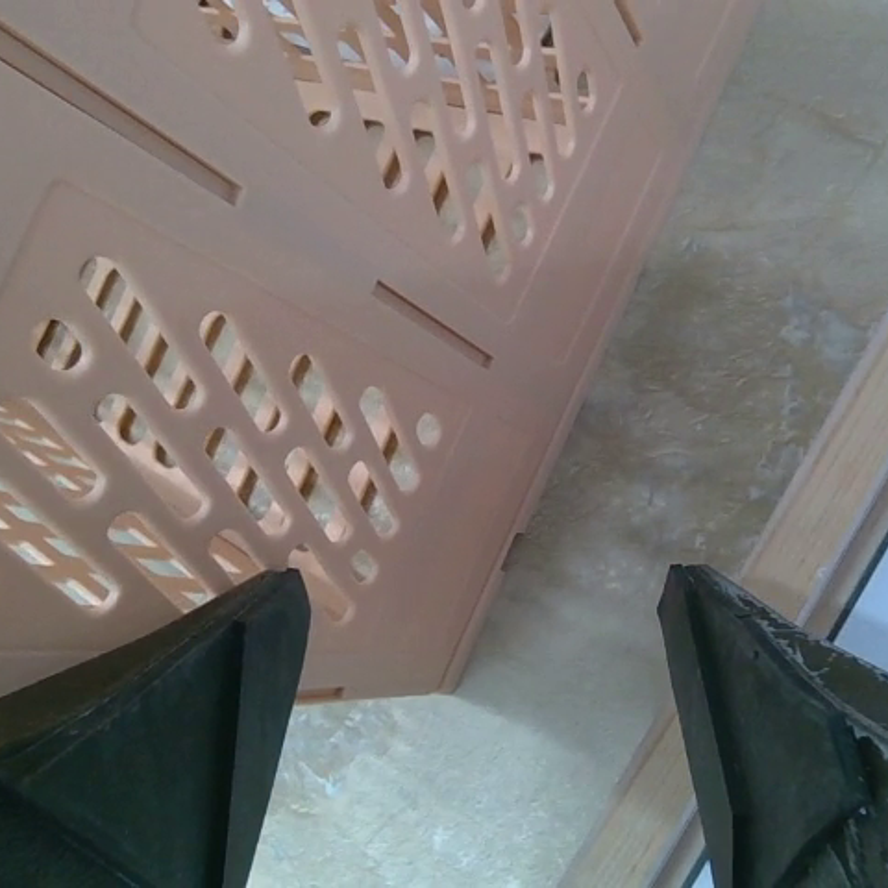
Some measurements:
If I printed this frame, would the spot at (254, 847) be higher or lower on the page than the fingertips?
lower
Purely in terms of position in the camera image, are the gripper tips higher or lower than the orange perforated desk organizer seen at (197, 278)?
lower
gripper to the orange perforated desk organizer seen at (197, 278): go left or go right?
left
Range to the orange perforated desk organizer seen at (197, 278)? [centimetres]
around 11.6 cm
